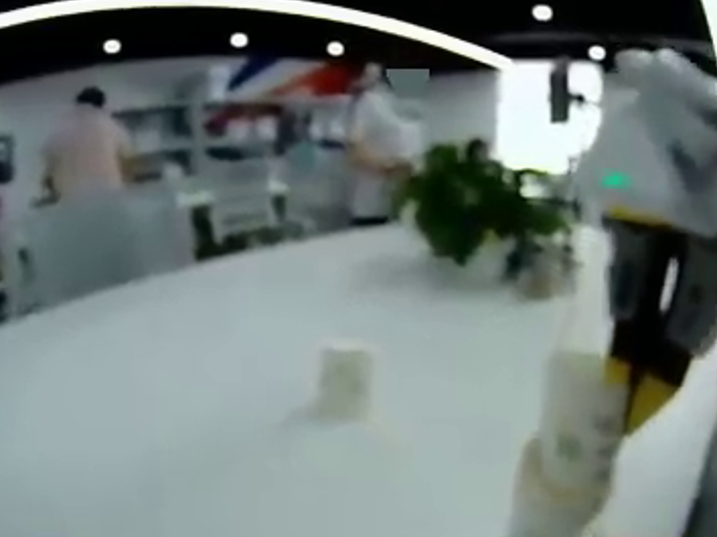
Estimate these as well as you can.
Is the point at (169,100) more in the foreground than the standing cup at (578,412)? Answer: No
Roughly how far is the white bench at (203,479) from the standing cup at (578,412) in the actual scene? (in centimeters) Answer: 33.6
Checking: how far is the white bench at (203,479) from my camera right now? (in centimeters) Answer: 36.0
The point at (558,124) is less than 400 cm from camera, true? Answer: Yes
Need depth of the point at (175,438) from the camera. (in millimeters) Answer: 418
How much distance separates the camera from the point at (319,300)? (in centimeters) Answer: 83.7
